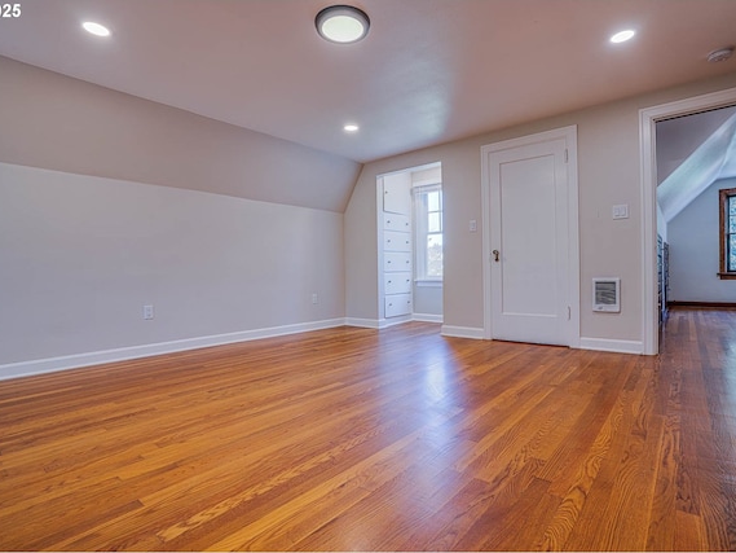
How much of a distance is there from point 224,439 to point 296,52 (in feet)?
7.52

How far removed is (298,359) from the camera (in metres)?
3.31

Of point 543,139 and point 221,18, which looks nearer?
point 221,18

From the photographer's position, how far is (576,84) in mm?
2926

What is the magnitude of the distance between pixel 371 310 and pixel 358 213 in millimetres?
1367

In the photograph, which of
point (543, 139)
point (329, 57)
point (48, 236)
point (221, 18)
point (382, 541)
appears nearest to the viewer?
point (382, 541)

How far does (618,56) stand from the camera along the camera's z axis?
2516 millimetres

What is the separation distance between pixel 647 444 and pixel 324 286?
13.5 ft

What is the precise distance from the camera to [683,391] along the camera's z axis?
7.18ft

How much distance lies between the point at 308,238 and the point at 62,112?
272 cm

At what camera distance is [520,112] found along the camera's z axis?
3446 mm

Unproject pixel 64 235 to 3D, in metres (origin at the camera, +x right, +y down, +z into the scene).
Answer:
(-2.48, -0.34, 3.13)

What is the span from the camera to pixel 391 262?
5.36 m

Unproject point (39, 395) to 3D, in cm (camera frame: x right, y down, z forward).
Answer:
(-207, 75, 242)

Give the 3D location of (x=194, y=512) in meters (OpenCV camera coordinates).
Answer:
(-0.53, 0.72, 1.17)

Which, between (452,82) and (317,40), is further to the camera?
(452,82)

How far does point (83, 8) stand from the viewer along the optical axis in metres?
2.01

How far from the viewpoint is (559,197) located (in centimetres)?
356

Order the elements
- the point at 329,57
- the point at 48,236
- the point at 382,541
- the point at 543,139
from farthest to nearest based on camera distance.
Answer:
the point at 543,139 → the point at 48,236 → the point at 329,57 → the point at 382,541

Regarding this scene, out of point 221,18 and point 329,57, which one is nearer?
point 221,18

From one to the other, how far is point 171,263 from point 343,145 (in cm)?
224

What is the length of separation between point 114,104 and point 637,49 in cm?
381

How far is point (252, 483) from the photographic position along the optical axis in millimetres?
1326
